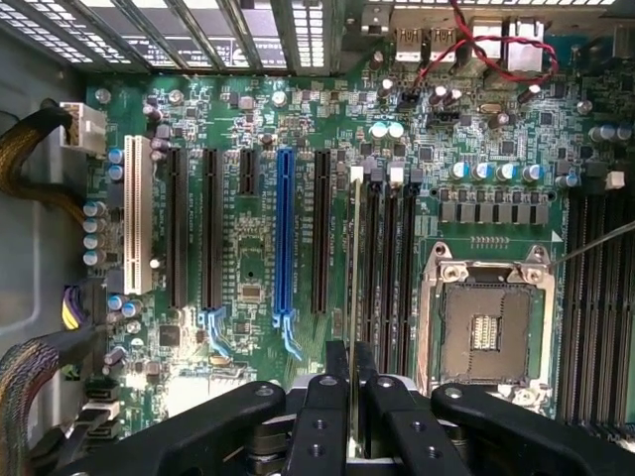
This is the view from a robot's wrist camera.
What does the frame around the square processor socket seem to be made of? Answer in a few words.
Metal
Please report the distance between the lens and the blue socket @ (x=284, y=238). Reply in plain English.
It's roughly 213 millimetres from the lens.
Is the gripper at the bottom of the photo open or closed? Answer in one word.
Closed
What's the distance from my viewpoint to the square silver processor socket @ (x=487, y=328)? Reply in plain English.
221 millimetres, roughly.
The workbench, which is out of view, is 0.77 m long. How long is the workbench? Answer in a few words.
0.77 m
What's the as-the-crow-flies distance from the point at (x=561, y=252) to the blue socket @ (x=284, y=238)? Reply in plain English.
Looks like 156 millimetres.
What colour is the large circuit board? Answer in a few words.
Green
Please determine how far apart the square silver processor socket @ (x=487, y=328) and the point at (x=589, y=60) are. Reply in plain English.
157 millimetres
